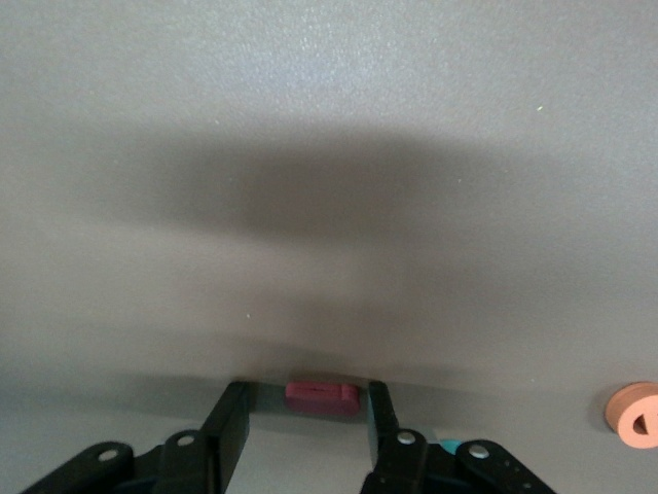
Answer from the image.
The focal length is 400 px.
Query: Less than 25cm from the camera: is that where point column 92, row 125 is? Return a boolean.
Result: True
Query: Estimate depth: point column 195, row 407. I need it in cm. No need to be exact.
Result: 16cm.
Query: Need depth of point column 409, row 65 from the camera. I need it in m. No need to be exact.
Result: 0.12m.
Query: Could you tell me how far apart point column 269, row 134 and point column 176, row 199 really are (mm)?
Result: 37mm.
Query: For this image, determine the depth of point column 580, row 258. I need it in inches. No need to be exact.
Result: 5in.
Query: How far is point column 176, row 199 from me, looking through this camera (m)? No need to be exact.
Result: 0.13m.
